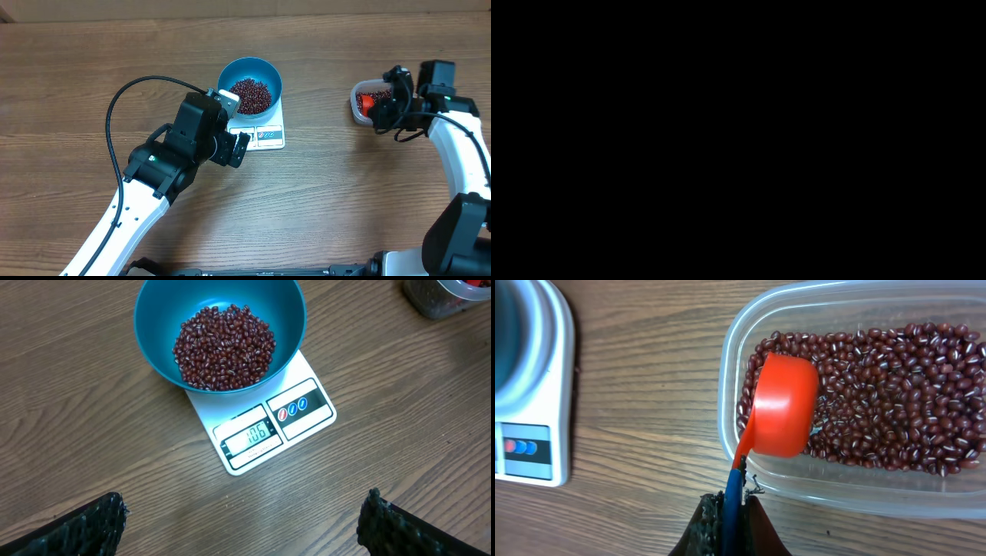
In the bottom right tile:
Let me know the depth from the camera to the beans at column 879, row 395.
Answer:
162 mm.
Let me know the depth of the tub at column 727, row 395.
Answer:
140 mm.
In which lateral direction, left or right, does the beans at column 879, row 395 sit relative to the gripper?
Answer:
Right.
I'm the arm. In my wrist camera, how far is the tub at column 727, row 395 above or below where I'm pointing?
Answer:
24 mm up.
